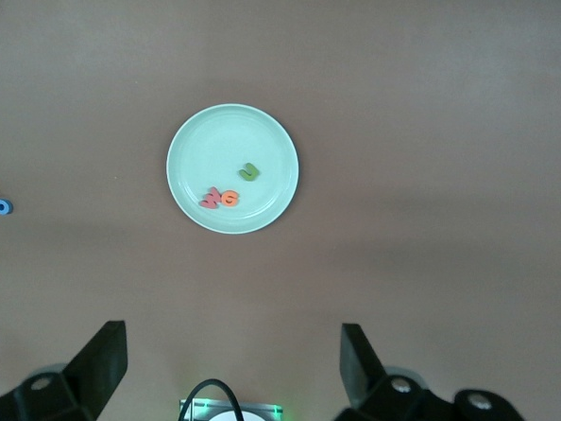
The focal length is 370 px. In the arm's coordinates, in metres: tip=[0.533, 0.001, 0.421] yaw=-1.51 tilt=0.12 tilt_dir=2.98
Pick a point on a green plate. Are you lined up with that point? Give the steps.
Green plate: pixel (205, 145)
Going straight down, the gripper lands at: (258, 174)
Error right in the picture ≈ -0.079 m
Error up in the picture ≈ 0.047 m
Picture right, in the arm's axes = (cos(yaw), sin(yaw)) = (cos(-1.51), sin(-1.51)) = (0.061, -0.998)
Picture up, in the arm's axes = (-sin(yaw), cos(yaw)) = (0.998, 0.061)
Move = error right × picture right + error up × picture up = -0.079 × (0.061, -0.998) + 0.047 × (0.998, 0.061) = (0.042, 0.082) m
New position = tip + move = (0.533, 0.001) + (0.042, 0.082) = (0.575, 0.083) m
Distance to move = √(0.042² + 0.082²) = 0.092 m
Lined up (within 0.02 m)? 0.092 ≥ 0.02, so no
